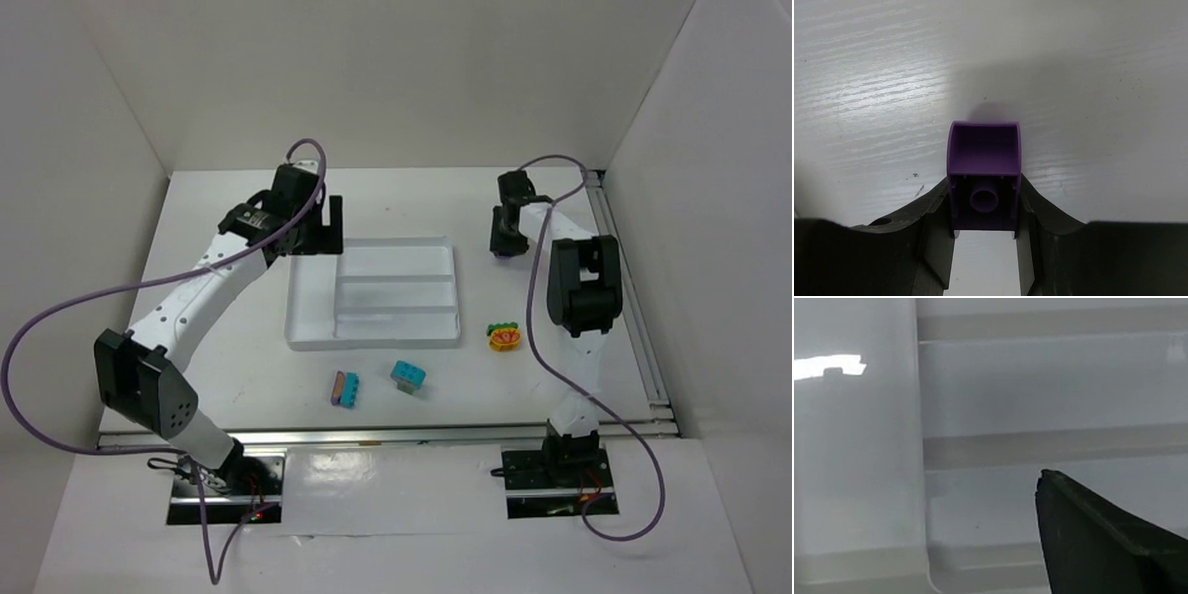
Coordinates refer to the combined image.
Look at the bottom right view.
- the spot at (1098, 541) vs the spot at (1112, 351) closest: spot at (1098, 541)
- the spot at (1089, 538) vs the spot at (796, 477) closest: spot at (1089, 538)
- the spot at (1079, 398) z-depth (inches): 14.5
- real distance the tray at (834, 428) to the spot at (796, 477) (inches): 1.7
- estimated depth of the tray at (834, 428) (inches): 13.4
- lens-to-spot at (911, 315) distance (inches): 13.3
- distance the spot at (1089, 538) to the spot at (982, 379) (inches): 9.9
